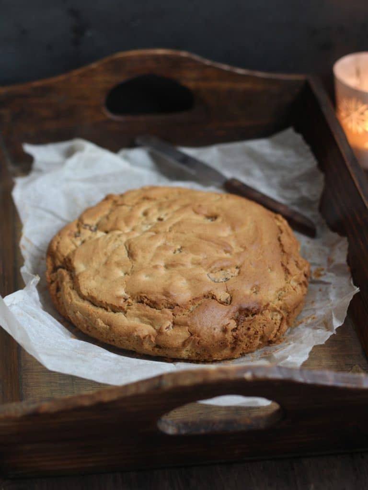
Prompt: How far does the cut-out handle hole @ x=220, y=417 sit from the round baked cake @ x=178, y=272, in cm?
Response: 12.0cm

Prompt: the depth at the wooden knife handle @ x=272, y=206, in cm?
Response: 79.5cm

